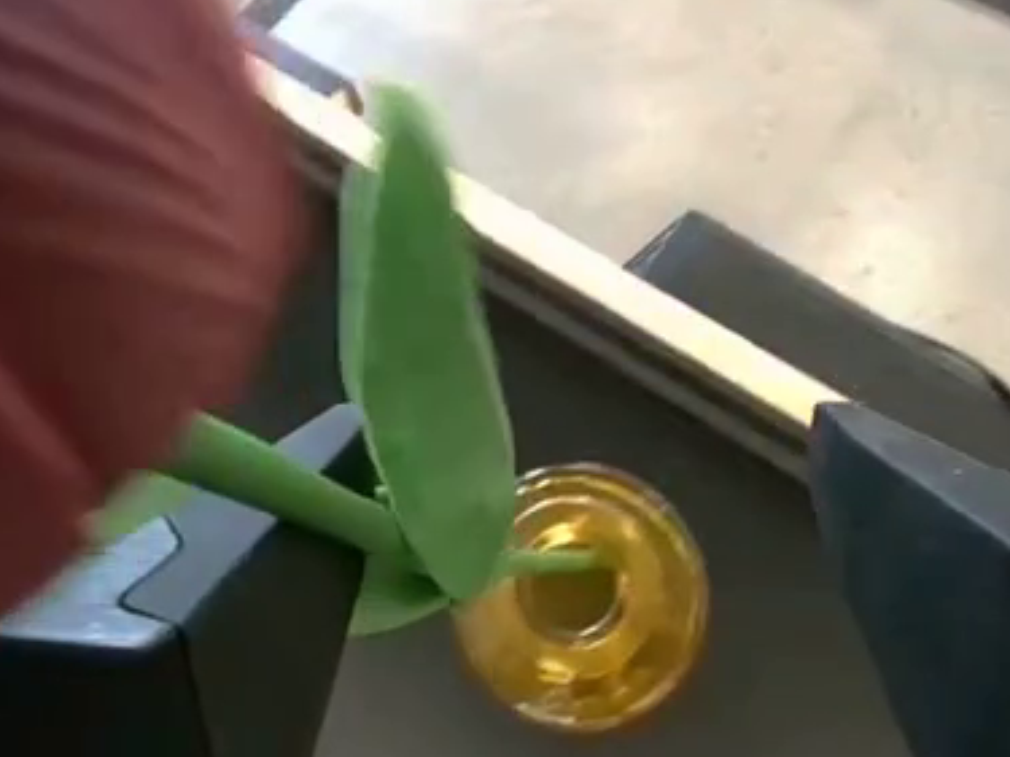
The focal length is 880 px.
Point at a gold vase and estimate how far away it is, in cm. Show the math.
Pixel: (580, 642)
Edges: (534, 721), (647, 489)
Size in the image = sqrt((647 - 534)**2 + (721 - 489)**2) = 258 px
Real size ~ 7.3 cm
Depth = focal length * real size / size in the image = 880 * 7.3 / 258 = 24.9 cm
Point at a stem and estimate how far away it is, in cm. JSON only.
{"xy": [227, 464], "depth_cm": 7.4}
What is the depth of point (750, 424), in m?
0.334
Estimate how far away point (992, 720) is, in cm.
7.3
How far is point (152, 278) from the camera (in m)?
0.066
